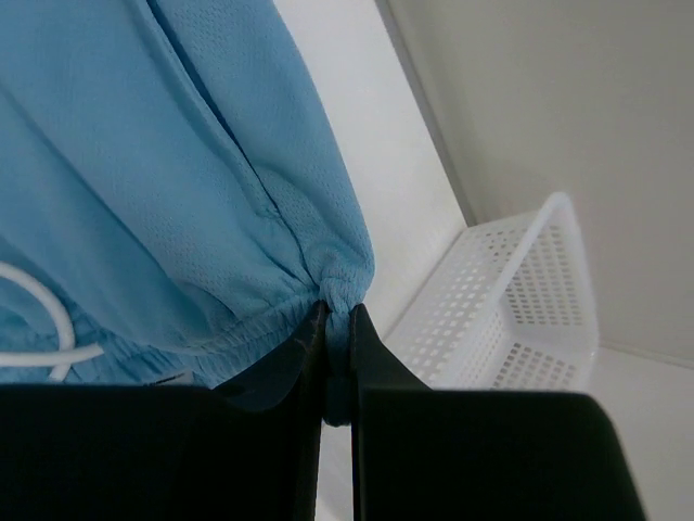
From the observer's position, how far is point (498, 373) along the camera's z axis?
0.555 m

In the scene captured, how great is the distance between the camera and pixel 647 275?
16.85 inches

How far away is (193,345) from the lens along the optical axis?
0.583 ft

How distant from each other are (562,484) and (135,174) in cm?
17.0

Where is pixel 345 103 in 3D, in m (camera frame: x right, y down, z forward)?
(-0.009, -0.124, 0.343)

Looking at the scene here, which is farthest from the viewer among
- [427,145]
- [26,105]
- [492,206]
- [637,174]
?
[492,206]

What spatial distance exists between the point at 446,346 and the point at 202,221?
0.746 feet

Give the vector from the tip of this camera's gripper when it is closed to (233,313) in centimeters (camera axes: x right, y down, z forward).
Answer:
(-4.5, 0.4, 2.5)

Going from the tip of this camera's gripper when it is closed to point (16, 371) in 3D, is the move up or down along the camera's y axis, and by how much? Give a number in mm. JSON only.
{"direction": "down", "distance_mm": 29}

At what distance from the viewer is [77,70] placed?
151 millimetres

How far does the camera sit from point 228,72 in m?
0.157

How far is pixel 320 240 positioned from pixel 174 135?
0.230 feet

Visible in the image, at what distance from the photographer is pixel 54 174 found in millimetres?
161

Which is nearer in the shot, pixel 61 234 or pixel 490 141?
pixel 61 234

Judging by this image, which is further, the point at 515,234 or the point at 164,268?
the point at 515,234

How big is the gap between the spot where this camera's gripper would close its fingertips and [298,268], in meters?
0.030

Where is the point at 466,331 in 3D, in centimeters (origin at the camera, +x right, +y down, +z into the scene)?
(8.5, 5.7, 32.7)

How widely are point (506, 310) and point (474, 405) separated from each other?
0.552 meters

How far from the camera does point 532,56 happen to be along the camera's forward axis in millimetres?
345

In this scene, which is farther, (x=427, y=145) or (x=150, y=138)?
(x=427, y=145)

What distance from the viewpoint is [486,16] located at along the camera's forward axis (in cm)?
34.6

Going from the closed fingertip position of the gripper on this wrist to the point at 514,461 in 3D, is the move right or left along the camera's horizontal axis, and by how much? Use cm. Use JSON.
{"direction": "right", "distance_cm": 1.7}

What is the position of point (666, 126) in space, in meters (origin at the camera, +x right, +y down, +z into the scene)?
(0.234, -0.099, 0.318)

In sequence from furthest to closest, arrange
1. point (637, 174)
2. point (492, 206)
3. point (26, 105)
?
point (492, 206) > point (637, 174) > point (26, 105)

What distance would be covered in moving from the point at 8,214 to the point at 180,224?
64mm

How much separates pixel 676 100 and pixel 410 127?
0.667 feet

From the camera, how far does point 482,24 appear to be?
13.89 inches
